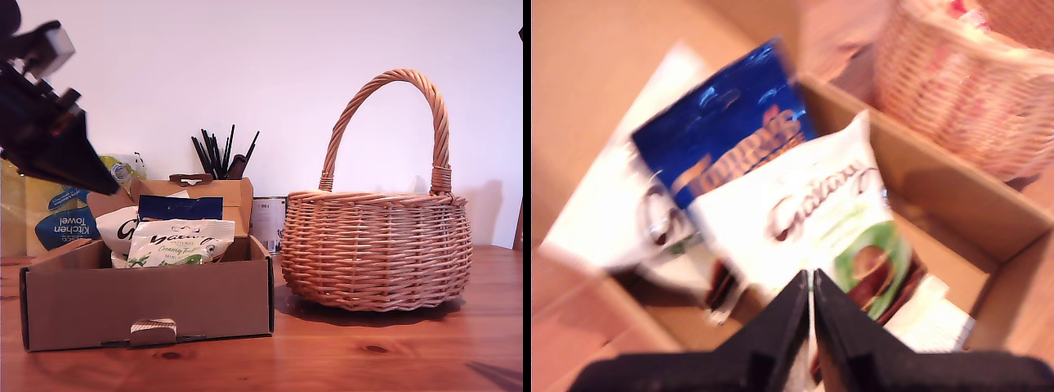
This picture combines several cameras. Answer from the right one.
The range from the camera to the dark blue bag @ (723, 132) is 20.8 centimeters.
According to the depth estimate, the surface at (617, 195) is 21.3 centimeters from the camera.
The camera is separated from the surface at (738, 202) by 20.3 centimeters.
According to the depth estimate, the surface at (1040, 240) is 23.8 centimeters from the camera.
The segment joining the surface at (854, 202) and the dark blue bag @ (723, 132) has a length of 8.7 centimeters.
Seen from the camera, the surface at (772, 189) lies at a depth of 21.1 centimeters.
